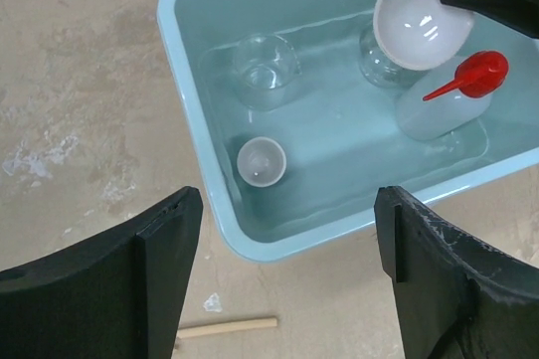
How much space is there between your fingertips and the smaller bowl at column 262, row 157? Use centimeters. Roughly is fine.

Right now, the smaller bowl at column 262, row 157 is 25 centimetres from the gripper tips.

Are my finger tips less than 9.2 centimetres off from the white bowl at column 423, row 28? Return a boolean.

False

Work out how far the gripper fingertips are from the squeeze bottle at column 463, row 100. Use centimeters. Roughly is fine.

The Euclidean distance from the gripper fingertips to the squeeze bottle at column 463, row 100 is 26 centimetres.

